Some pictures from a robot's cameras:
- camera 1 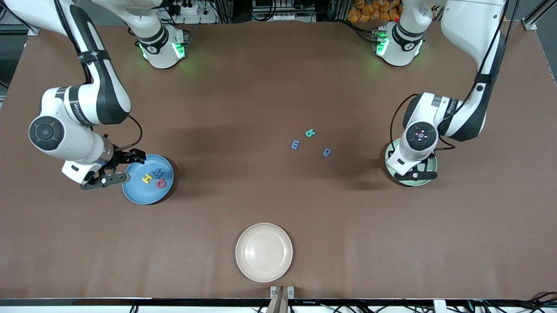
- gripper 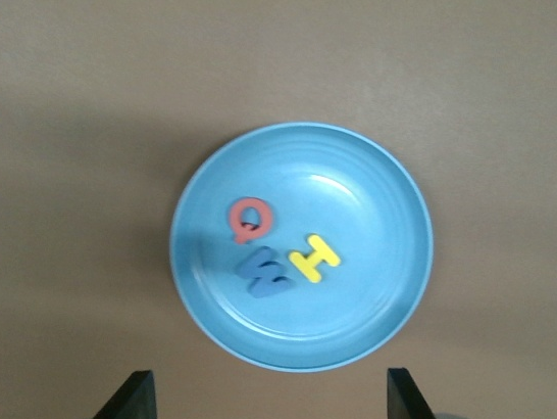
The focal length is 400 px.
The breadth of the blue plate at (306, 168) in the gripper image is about 19.8 cm.
